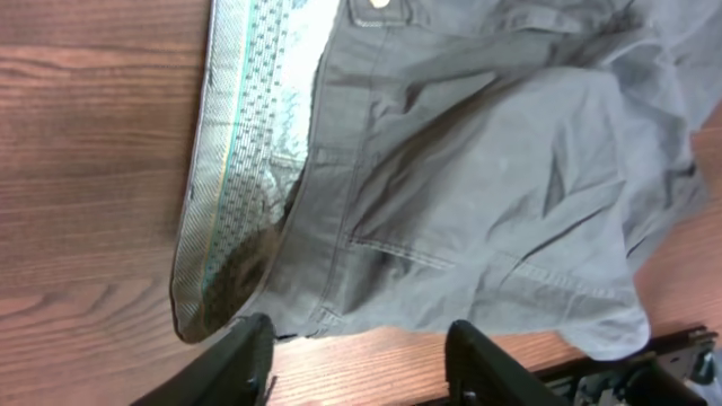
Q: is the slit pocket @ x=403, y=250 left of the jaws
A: nope
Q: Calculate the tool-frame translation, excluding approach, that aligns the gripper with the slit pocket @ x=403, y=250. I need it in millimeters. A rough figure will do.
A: 29 millimetres right; 72 millimetres down
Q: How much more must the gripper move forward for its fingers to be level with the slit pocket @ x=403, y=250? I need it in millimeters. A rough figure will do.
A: 148 millimetres
